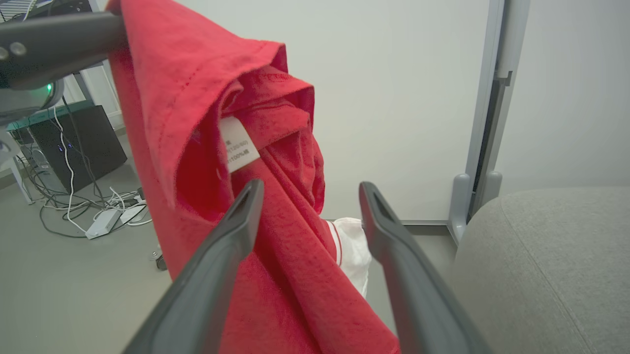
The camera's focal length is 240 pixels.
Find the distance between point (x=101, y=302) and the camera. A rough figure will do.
72 cm
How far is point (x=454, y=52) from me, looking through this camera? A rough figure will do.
52 cm
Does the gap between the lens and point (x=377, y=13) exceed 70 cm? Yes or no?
no
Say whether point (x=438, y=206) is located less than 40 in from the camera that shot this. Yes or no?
yes
